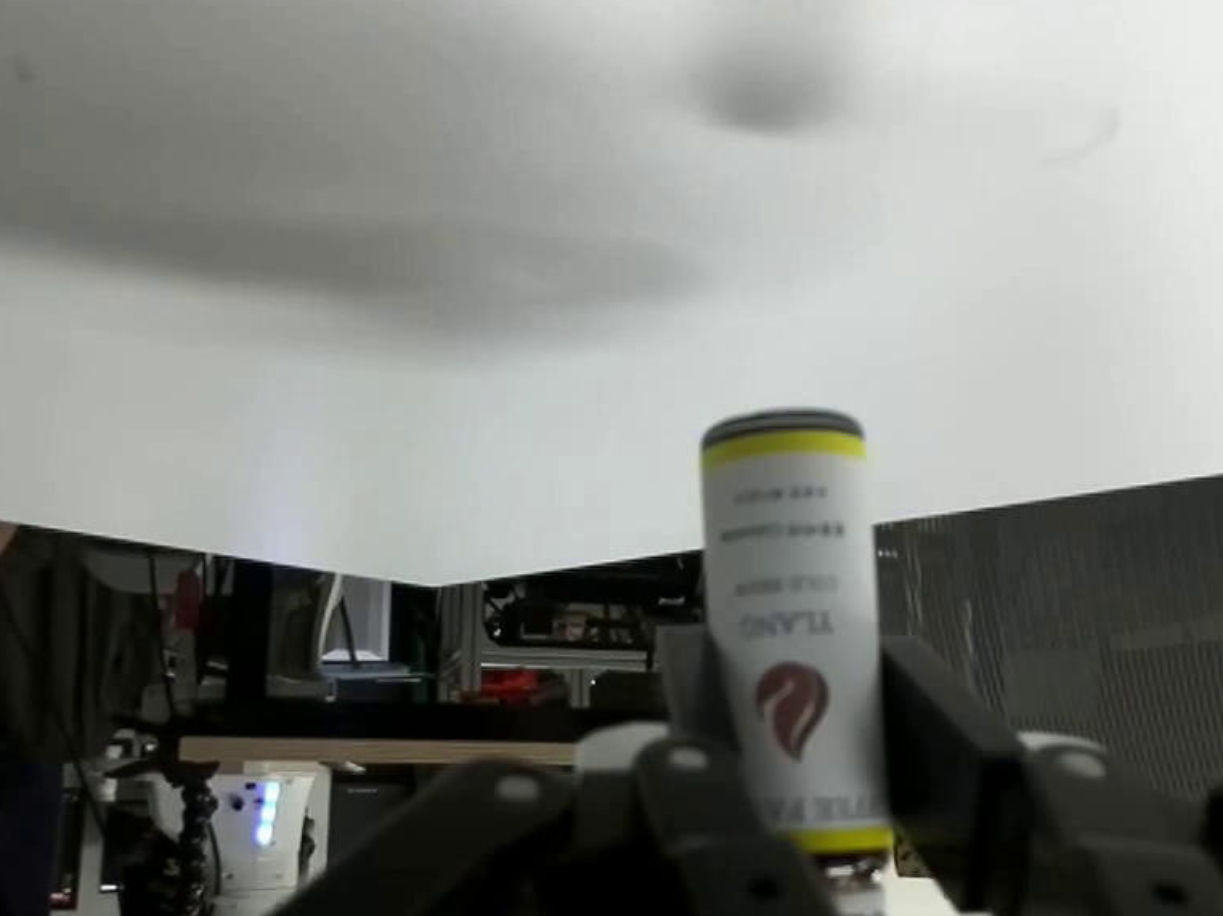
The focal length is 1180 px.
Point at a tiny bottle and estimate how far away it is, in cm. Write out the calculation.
Position in the image: (793, 620)
Edge pixels: (726, 690), (878, 680)
Size in pixels = √((878 − 726)² + (690 − 680)²) = 152 px
Actual size ≈ 2.0 cm
Distance = focal length × actual size ÷ size in pixels = 1180 × 2.0 ÷ 152 = 15.5 cm
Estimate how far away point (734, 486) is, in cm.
16.1
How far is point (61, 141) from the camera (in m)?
0.152
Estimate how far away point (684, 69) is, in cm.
13.5
